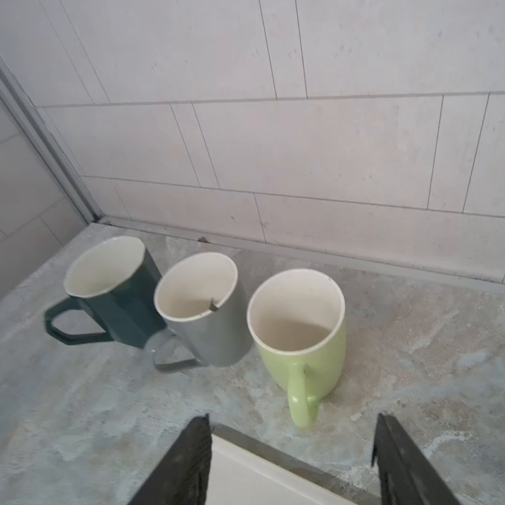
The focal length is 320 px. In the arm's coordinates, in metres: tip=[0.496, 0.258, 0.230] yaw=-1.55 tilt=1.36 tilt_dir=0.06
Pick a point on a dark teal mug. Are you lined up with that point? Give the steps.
Dark teal mug: at (129, 279)
Spot straight below the gripper: below the picture
Offset right in the picture ≈ -0.175 m
Offset up in the picture ≈ 0.190 m
Picture right, in the arm's axes = (cos(yaw), sin(yaw)) = (cos(-1.55), sin(-1.55)) = (0.021, -1.000)
Picture up, in the arm's axes = (-sin(yaw), cos(yaw)) = (1.000, 0.021)
Move = offset right × picture right + offset up × picture up = -0.175 × (0.021, -1.000) + 0.190 × (1.000, 0.021) = (0.186, 0.179) m
Target = tip + move = (0.496, 0.258) + (0.186, 0.179) = (0.682, 0.437) m
Length of the move = √(0.186² + 0.179²) = 0.258 m
Lined up (within 0.02 m)? 0.258 ≥ 0.02, so no
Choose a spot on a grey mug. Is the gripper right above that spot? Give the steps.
Grey mug: at (198, 298)
Spot straight below the gripper: below the picture
Offset right in the picture ≈ -0.125 m
Offset up in the picture ≈ 0.203 m
Picture right, in the arm's axes = (cos(yaw), sin(yaw)) = (cos(-1.55), sin(-1.55)) = (0.021, -1.000)
Picture up, in the arm's axes = (-sin(yaw), cos(yaw)) = (1.000, 0.021)
Move = offset right × picture right + offset up × picture up = -0.125 × (0.021, -1.000) + 0.203 × (1.000, 0.021) = (0.200, 0.129) m
Target = tip + move = (0.496, 0.258) + (0.200, 0.129) = (0.696, 0.387) m
Length of the move = √(0.200² + 0.129²) = 0.238 m
Lined up (within 0.02 m)? 0.238 ≥ 0.02, so no
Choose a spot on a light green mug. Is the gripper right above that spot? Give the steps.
Light green mug: at (296, 308)
Spot straight below the gripper: below the picture
Offset right in the picture ≈ -0.016 m
Offset up in the picture ≈ 0.164 m
Picture right, in the arm's axes = (cos(yaw), sin(yaw)) = (cos(-1.55), sin(-1.55)) = (0.021, -1.000)
Picture up, in the arm's axes = (-sin(yaw), cos(yaw)) = (1.000, 0.021)
Move = offset right × picture right + offset up × picture up = -0.016 × (0.021, -1.000) + 0.164 × (1.000, 0.021) = (0.164, 0.019) m
Target = tip + move = (0.496, 0.258) + (0.164, 0.019) = (0.660, 0.277) m
Length of the move = √(0.164² + 0.019²) = 0.165 m
Lined up (within 0.02 m)? 0.165 ≥ 0.02, so no
